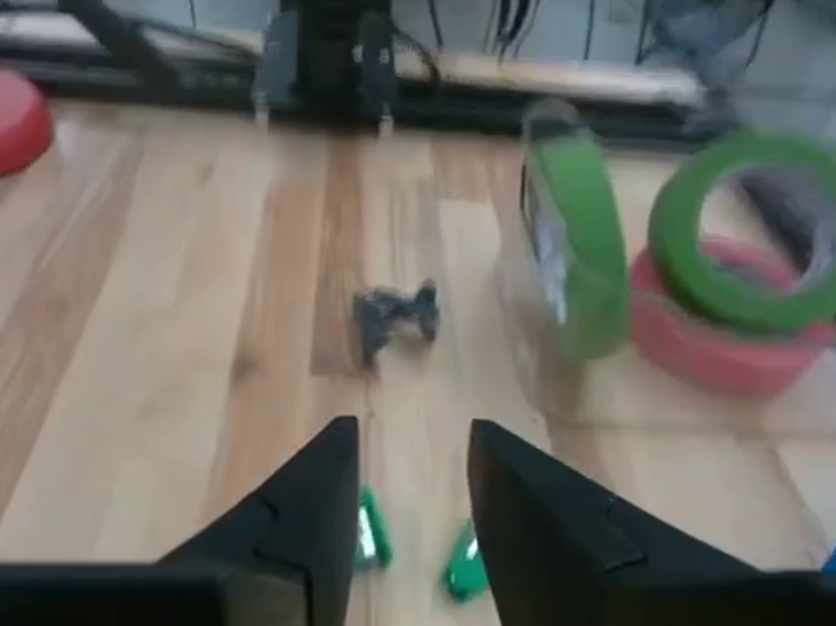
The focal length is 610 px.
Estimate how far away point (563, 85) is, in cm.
61.5
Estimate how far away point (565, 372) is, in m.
0.36
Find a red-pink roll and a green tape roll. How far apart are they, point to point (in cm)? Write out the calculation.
Red-pink roll: pixel (741, 365), depth ≈ 34.4 cm
Green tape roll: pixel (728, 299), depth ≈ 34.8 cm
Gap across the image ≈ 3.8 cm
Depth gap = 34.8 − 34.4 = 0.4 cm
Distance = √(gap across the image² + depth gap²) = √(3.8² + 0.4²) = 3.8 cm
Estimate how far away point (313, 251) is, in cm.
41.6
